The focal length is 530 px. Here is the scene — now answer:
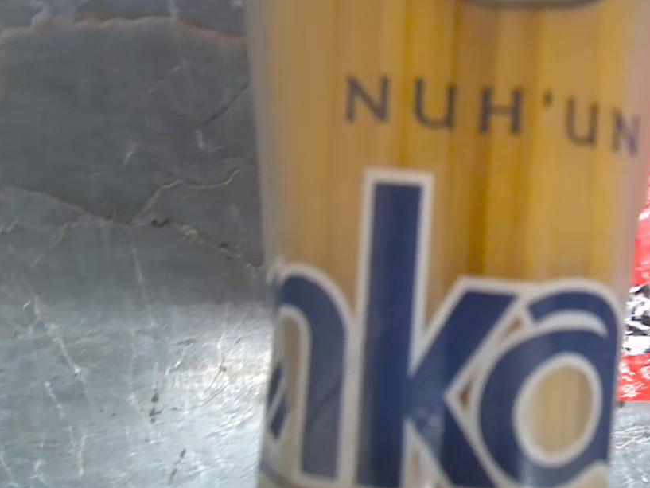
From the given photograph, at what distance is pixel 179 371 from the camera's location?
0.189m

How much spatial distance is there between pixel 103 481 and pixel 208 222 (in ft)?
0.288

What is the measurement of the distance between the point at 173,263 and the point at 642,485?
0.656 feet

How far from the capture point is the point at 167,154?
0.586 feet

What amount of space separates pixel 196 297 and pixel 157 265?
0.049 ft

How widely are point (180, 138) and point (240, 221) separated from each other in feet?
0.097

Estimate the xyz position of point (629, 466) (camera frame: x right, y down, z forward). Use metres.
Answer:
(0.126, 0.086, 0.199)

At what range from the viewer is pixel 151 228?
182mm

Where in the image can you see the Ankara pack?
[436,258]

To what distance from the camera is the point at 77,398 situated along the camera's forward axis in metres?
0.189

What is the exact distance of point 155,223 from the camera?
0.182 metres

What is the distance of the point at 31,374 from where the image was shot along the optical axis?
0.188m

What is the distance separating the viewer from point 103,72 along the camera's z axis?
17.5cm

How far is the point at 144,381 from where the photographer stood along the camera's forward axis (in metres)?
0.189

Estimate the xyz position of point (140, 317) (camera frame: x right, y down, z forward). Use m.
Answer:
(-0.056, 0.022, 0.186)
